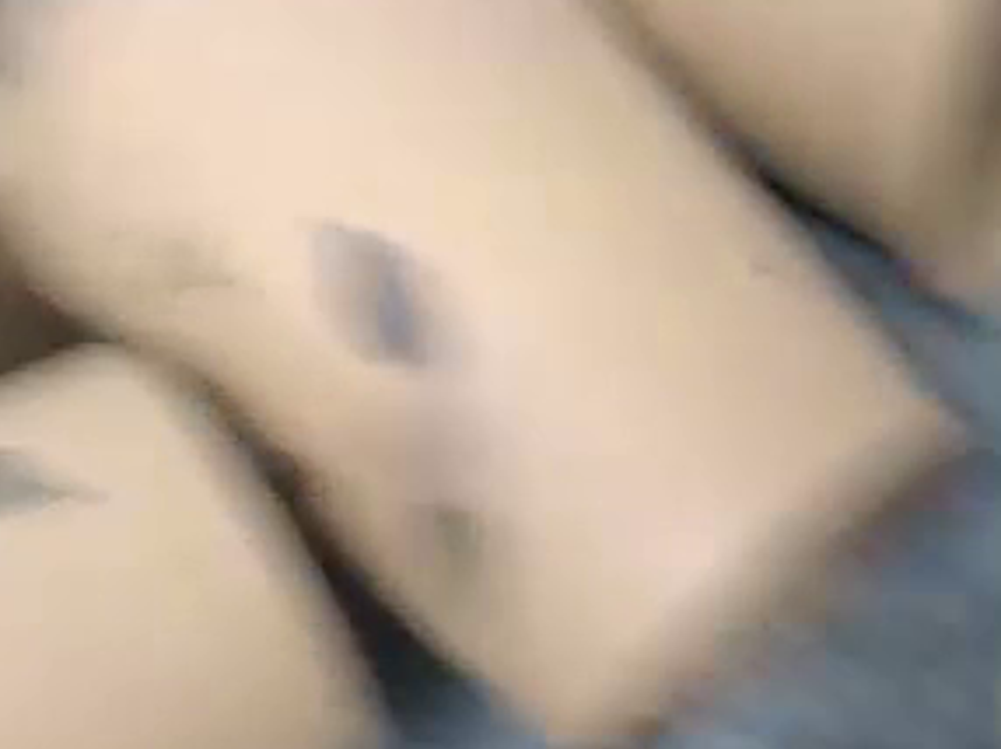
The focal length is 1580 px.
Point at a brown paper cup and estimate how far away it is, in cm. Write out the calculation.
Position in the image: (337, 148)
Opposite edges: (256, 430), (653, 81)
Size in pixels = √((653 - 256)² + (430 - 81)²) = 529 px
Physical size ≈ 5.1 cm
Depth = focal length × physical size / size in pixels = 1580 × 5.1 / 529 = 15.2 cm
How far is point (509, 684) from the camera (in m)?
0.15
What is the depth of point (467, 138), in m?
0.14
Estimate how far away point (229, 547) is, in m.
0.14
